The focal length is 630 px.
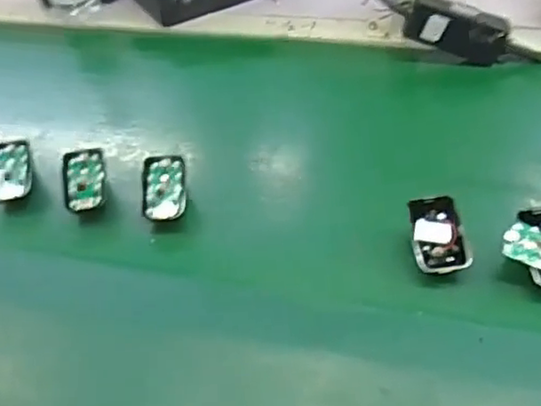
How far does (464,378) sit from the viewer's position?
472 millimetres

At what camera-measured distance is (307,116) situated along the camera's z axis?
0.905 m

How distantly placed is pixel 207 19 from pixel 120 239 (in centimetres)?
41.5

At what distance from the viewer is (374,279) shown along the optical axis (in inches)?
21.21

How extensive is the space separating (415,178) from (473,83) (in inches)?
5.76

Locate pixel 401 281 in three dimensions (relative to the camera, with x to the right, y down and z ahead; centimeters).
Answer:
(11.1, 6.6, 53.3)

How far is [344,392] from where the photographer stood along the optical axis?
476 millimetres

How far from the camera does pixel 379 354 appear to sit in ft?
1.620

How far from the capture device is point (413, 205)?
1.818 ft

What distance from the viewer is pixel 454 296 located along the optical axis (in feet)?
1.725

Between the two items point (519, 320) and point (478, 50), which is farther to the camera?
point (478, 50)

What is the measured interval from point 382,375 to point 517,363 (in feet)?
0.334

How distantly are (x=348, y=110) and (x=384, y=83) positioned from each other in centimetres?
6.2

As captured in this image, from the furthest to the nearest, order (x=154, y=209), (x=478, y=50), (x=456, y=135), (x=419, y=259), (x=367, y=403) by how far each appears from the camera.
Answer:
(x=456, y=135) → (x=478, y=50) → (x=154, y=209) → (x=419, y=259) → (x=367, y=403)

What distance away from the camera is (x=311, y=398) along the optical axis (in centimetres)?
47.6

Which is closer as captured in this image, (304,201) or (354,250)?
(354,250)

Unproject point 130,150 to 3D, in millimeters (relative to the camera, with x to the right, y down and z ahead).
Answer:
(-157, -59, 695)

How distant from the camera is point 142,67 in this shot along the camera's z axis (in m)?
0.908

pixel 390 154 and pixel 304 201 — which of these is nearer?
pixel 304 201

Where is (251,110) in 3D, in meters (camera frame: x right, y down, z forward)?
(-0.027, -0.135, 0.912)

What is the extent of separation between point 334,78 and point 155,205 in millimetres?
378

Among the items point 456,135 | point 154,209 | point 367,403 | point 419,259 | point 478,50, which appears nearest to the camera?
point 367,403

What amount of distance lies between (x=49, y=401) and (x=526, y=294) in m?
0.402
